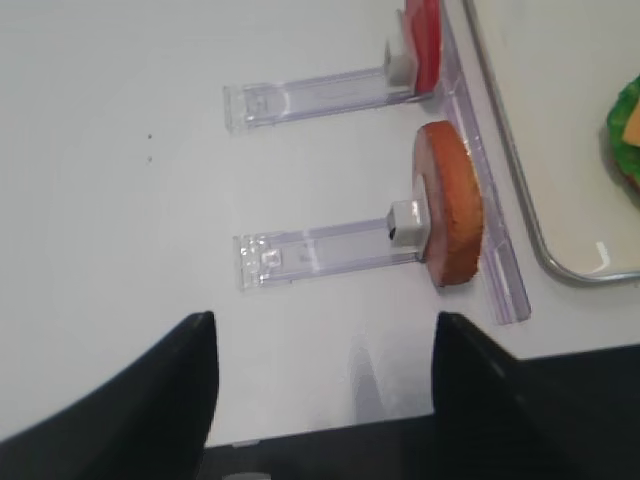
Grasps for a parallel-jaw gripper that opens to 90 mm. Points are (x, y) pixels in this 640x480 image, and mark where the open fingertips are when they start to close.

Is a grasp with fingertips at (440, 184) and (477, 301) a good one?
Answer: No

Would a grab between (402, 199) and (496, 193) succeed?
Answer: Yes

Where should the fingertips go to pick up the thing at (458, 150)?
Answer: [[395, 197], [497, 186]]

